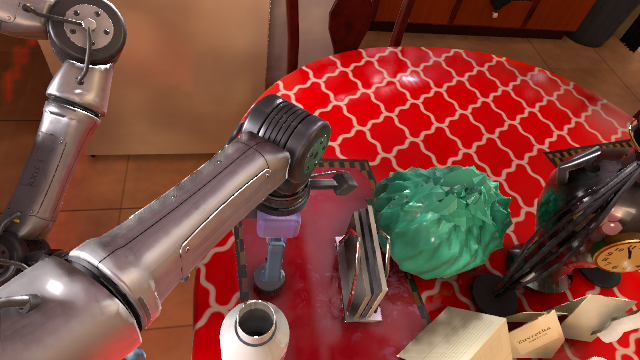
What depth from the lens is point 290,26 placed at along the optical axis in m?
1.229

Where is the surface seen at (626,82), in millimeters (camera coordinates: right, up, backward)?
(1870, 595, -2627)

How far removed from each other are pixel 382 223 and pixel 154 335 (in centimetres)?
97.1

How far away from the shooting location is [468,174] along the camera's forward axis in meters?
0.675

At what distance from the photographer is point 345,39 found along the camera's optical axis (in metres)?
1.323

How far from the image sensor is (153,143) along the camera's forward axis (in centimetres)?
167.7

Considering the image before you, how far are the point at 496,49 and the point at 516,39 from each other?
227 millimetres

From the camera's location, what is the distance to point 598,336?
0.707 meters

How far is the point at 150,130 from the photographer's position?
5.318 feet

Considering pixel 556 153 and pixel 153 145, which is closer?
pixel 556 153

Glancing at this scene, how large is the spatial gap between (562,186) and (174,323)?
3.902ft

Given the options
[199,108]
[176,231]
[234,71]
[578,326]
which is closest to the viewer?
[176,231]

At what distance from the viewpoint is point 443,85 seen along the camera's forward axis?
1.069 metres

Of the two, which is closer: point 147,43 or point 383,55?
point 383,55

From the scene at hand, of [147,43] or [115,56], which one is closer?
[115,56]

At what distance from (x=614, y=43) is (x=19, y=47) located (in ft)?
11.590

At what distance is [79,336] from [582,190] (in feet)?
1.890

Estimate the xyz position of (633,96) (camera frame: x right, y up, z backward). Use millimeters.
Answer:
(1851, 493, -2543)

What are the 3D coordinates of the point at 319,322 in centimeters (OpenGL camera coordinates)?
(-0.1, -21.5, -65.0)

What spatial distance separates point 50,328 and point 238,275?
45.8 centimetres

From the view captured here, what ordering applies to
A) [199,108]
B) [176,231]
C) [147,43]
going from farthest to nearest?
[199,108], [147,43], [176,231]

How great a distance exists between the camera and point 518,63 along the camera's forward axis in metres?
1.181

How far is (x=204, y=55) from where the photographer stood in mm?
1399
